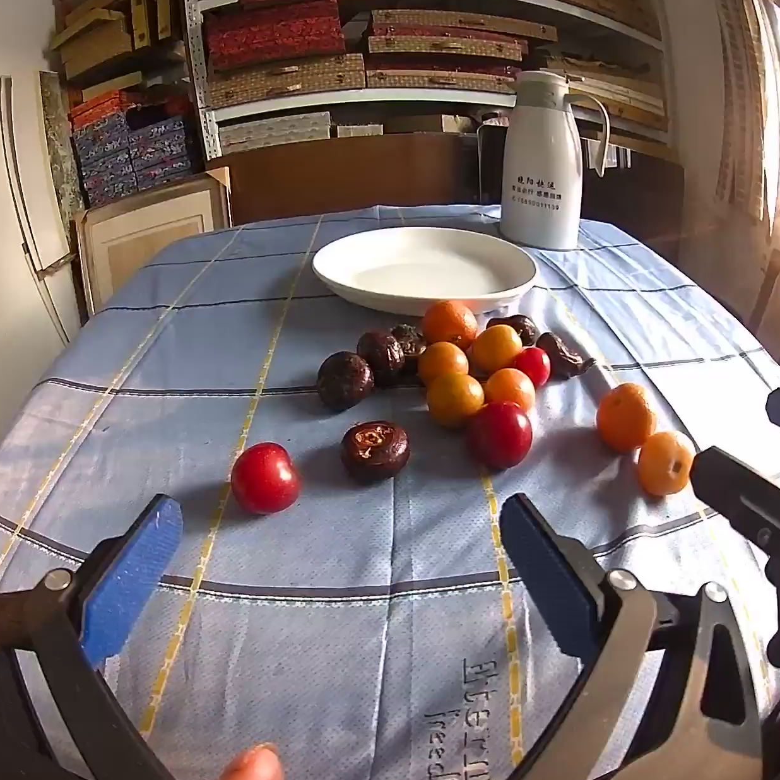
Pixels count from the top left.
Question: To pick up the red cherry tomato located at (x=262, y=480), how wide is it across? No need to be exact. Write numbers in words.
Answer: four centimetres

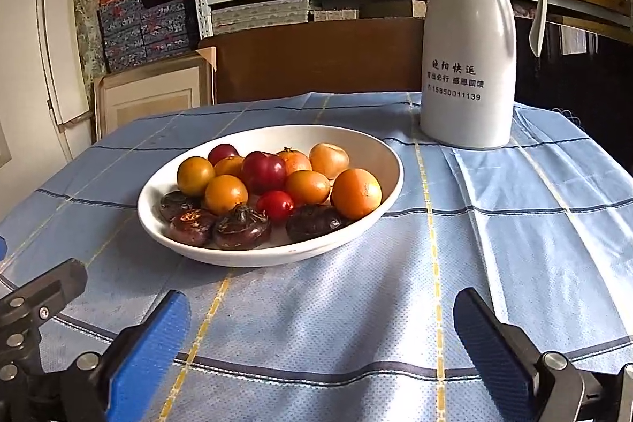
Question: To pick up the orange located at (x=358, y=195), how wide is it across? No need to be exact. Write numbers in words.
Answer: four centimetres

